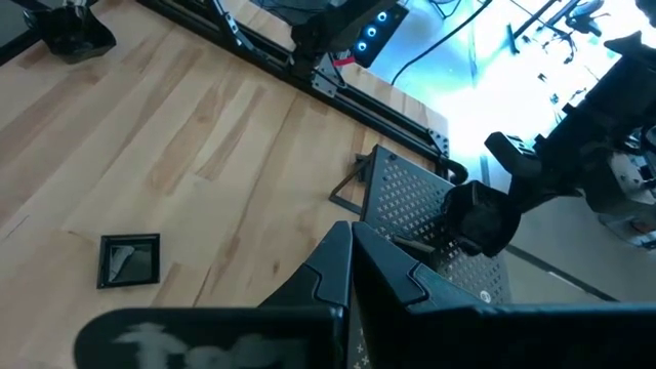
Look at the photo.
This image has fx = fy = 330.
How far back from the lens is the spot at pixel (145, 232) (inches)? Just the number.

16.6

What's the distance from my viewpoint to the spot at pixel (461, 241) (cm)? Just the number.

42.7

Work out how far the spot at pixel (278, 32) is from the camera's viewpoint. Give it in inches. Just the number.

29.5

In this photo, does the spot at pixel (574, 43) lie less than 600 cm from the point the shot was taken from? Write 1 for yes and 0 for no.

1

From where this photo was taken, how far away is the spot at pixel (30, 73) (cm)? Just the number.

45.8

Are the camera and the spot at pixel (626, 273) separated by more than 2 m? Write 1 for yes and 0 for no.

1

